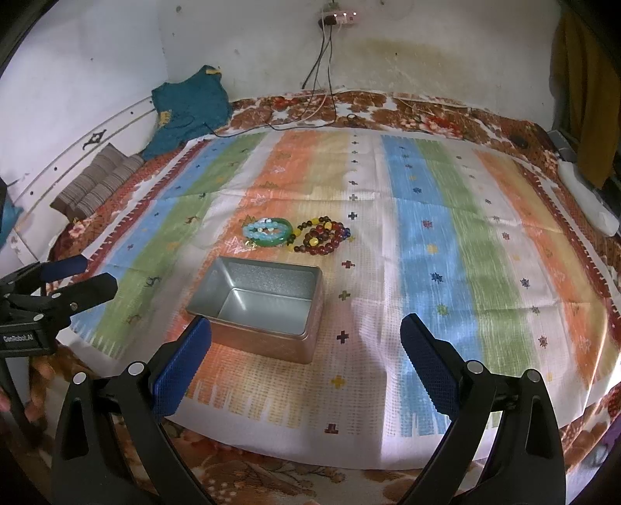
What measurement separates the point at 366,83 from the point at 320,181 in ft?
2.391

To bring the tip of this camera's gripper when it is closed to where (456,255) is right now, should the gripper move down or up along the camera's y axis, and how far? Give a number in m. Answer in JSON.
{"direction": "up", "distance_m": 0.034}

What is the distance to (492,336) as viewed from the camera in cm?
23.8

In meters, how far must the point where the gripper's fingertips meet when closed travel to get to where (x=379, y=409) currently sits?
0.148

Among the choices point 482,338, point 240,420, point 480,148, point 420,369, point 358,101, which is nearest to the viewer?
point 420,369

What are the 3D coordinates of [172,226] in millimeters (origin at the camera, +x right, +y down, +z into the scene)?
(-291, -59, 444)

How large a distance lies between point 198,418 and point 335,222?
1.143 feet

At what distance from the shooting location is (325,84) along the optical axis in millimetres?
888

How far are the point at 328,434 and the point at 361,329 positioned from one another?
0.127m

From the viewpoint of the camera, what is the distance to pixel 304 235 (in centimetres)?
39.9

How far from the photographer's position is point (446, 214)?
0.403 metres

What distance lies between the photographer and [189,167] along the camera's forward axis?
2.080 feet

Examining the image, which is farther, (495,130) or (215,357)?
(495,130)

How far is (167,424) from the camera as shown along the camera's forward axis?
17.9cm

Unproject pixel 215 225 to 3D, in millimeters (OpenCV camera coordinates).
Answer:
(-178, -53, 426)

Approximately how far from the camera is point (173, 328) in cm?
27.6

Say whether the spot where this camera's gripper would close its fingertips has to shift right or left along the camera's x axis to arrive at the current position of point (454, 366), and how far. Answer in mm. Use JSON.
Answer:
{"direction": "right", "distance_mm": 50}

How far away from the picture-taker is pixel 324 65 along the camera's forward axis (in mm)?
819

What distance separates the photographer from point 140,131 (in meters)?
0.826

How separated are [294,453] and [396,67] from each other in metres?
1.214

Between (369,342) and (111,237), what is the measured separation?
0.602m

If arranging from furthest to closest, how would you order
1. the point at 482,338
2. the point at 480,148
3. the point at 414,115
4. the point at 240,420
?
the point at 414,115, the point at 480,148, the point at 482,338, the point at 240,420

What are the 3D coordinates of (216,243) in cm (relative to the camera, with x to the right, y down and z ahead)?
(-16.0, -1.8, 39.0)

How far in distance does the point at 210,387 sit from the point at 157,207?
1.552ft

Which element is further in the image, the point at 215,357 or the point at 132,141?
the point at 132,141

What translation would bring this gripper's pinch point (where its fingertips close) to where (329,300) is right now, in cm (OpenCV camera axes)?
(2.4, 2.4, 17.3)

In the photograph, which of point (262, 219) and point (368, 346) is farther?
point (262, 219)
